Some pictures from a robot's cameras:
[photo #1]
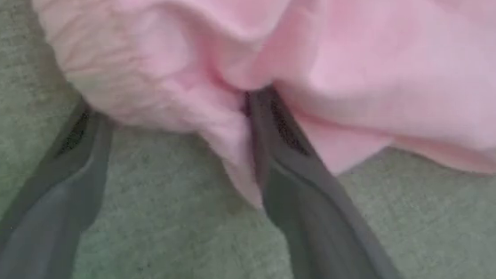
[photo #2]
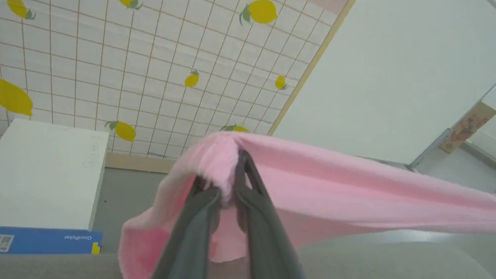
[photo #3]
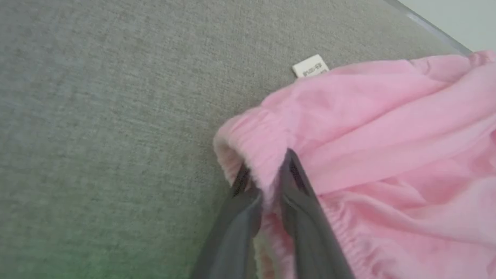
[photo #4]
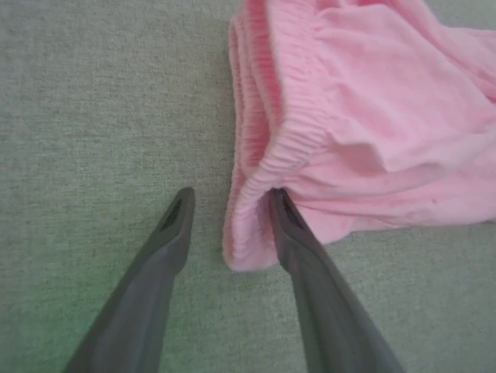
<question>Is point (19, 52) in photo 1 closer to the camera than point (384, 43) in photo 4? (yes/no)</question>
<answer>yes</answer>
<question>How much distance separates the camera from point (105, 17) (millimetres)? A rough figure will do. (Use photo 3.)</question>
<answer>roughly 108 mm</answer>
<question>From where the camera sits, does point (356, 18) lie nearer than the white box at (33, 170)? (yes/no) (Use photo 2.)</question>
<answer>no</answer>
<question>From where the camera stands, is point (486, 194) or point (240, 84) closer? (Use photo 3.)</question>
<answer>point (240, 84)</answer>
